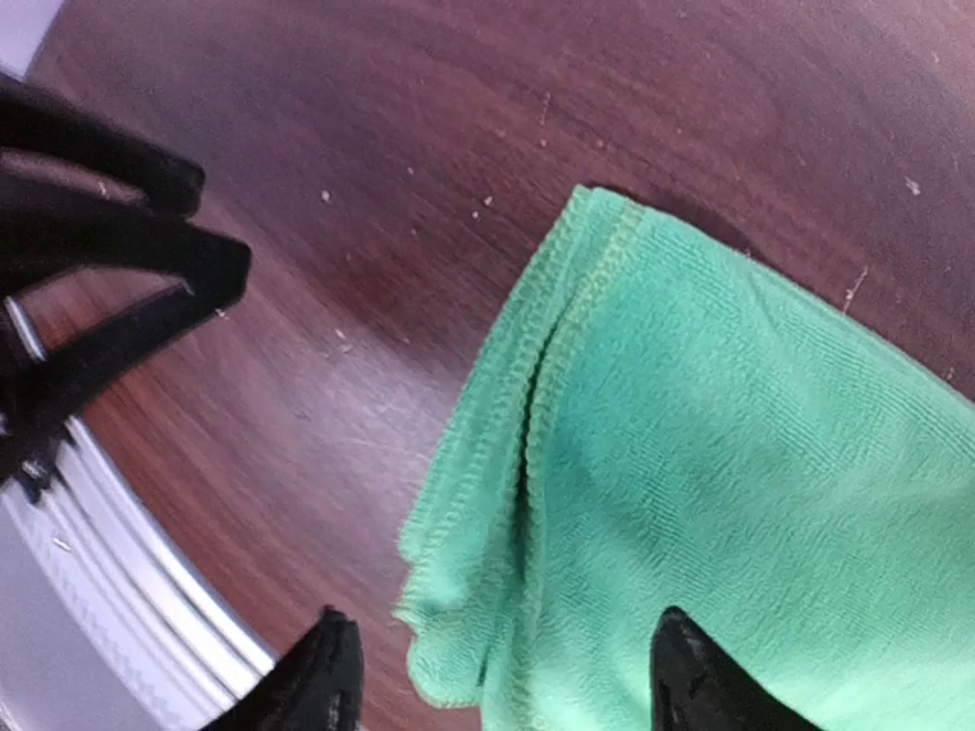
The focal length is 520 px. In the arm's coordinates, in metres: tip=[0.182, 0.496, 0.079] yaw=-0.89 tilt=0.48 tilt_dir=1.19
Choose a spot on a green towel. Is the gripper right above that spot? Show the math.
Green towel: pixel (678, 433)
Spot straight below the gripper: (542, 561)
Offset right in the picture ≈ 0.036 m
Offset up in the picture ≈ 0.035 m
Picture right, in the arm's axes = (cos(yaw), sin(yaw)) = (cos(-0.89), sin(-0.89)) = (0.629, -0.777)
Picture up, in the arm's axes = (-sin(yaw), cos(yaw)) = (0.777, 0.629)
Move = offset right × picture right + offset up × picture up = 0.036 × (0.629, -0.777) + 0.035 × (0.777, 0.629) = (0.050, -0.006) m
Goal = tip + move = (0.182, 0.496) + (0.050, -0.006) = (0.232, 0.490) m
Distance to move = √(0.050² + (-0.006)²) = 0.050 m
Lined up (within 0.02 m)? 0.050 ≥ 0.02, so no
